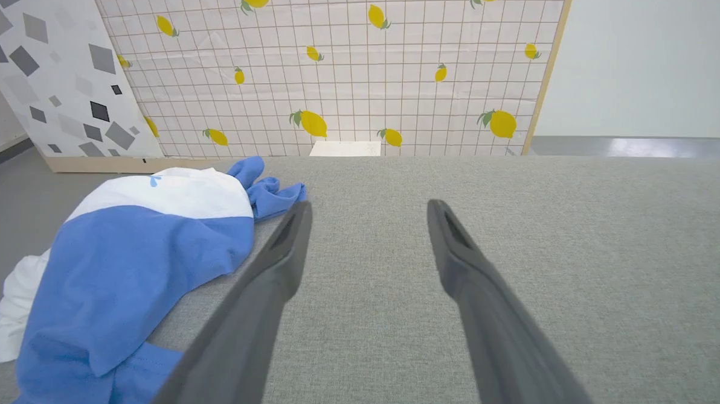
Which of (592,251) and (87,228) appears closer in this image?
(87,228)

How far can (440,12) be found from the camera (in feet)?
2.42

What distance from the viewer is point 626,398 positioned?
0.19m

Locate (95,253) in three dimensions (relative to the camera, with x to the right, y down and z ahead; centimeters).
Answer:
(-20.7, 4.1, 22.5)

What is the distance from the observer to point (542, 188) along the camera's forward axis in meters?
0.37

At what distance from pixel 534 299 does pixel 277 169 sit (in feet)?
1.18

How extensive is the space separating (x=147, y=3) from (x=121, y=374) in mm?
967

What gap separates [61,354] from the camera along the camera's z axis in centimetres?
19.3

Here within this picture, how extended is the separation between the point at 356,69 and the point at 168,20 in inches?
21.35

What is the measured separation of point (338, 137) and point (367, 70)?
9.26 inches

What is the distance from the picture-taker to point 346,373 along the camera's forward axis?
21.1 centimetres

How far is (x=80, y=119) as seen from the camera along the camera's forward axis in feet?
3.28

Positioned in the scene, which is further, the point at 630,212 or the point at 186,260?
the point at 630,212

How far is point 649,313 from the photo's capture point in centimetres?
22.8

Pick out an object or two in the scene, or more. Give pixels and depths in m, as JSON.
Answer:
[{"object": "garment", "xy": [142, 254], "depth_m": 0.233}]

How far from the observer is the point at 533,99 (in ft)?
2.79

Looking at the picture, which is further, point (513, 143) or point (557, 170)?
point (513, 143)

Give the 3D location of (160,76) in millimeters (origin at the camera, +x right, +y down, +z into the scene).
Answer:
(-624, -393, 889)
